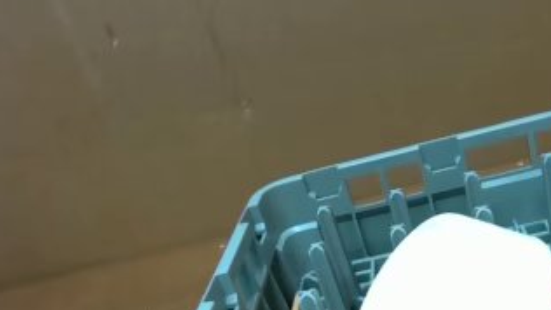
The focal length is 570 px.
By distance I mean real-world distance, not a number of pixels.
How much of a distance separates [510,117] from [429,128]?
82 millimetres

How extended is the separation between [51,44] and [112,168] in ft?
0.461

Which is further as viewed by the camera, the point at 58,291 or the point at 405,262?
the point at 58,291

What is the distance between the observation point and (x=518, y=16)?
0.528 meters

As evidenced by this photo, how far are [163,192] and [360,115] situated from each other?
0.791 ft

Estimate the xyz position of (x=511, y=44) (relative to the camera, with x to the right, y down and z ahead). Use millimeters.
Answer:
(230, -108, 538)

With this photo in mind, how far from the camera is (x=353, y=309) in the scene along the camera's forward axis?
416 millimetres

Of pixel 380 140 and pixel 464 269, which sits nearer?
pixel 464 269

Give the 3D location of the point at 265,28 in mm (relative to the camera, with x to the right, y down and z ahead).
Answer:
(-7, -123, 577)

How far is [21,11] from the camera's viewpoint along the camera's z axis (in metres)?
0.617

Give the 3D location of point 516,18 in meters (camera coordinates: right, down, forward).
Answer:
(0.231, -0.131, 0.529)

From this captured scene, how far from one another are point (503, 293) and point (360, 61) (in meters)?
0.382

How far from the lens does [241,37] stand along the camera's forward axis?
1.917 ft

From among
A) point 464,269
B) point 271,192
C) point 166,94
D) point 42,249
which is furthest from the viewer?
point 42,249

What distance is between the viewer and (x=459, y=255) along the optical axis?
0.233 metres

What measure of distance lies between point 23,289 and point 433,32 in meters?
0.566

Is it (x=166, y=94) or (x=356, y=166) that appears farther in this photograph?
(x=166, y=94)

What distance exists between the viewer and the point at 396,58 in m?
0.563

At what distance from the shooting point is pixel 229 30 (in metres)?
0.585

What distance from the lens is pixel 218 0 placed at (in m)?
0.576

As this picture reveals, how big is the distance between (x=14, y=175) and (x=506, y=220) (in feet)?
1.786

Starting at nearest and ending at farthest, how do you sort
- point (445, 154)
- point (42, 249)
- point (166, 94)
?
point (445, 154) < point (166, 94) < point (42, 249)

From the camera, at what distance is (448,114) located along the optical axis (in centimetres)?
57.1
